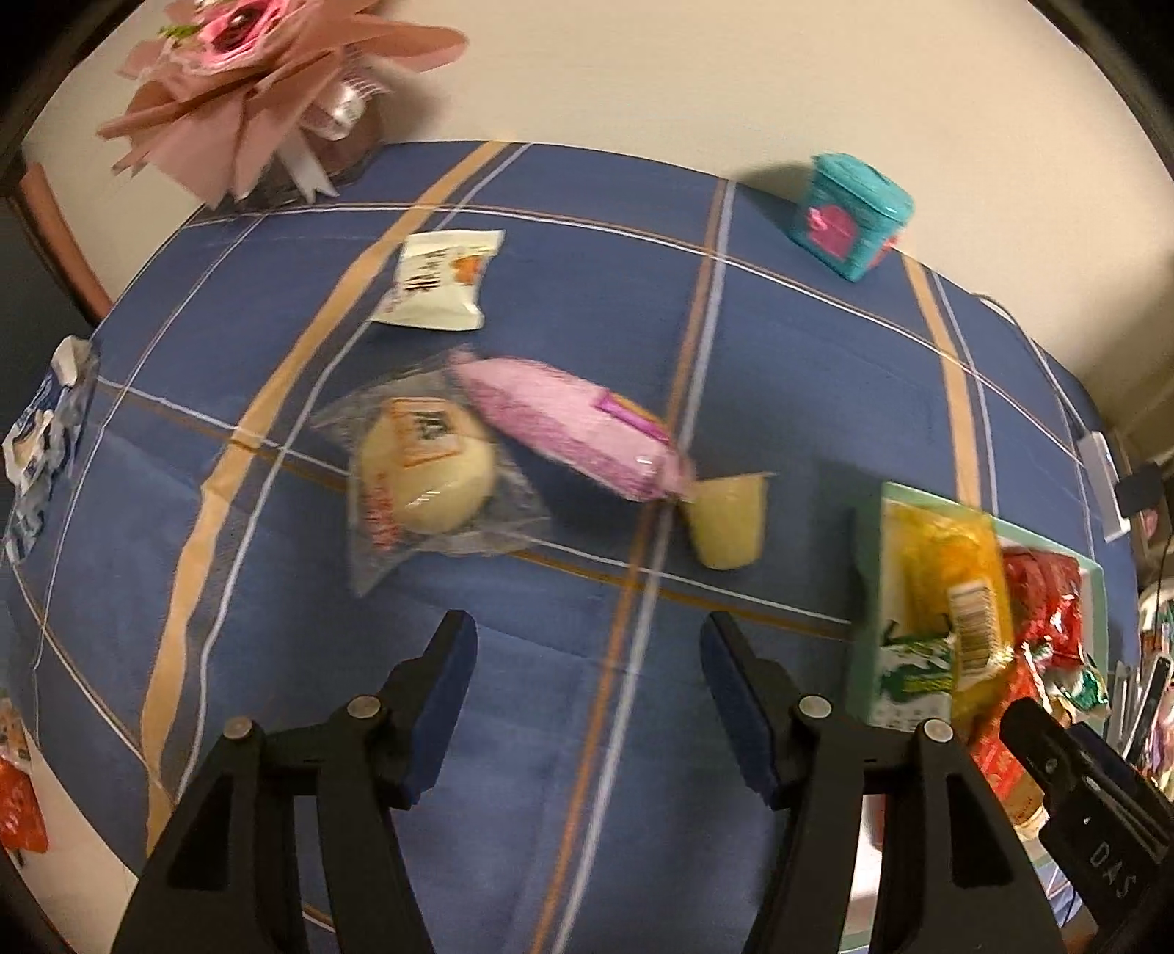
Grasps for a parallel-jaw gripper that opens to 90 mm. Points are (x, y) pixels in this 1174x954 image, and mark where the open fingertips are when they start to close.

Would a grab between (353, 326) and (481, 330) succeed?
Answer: No

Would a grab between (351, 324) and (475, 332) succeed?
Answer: No

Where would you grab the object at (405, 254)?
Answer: [[383, 283], [499, 278]]

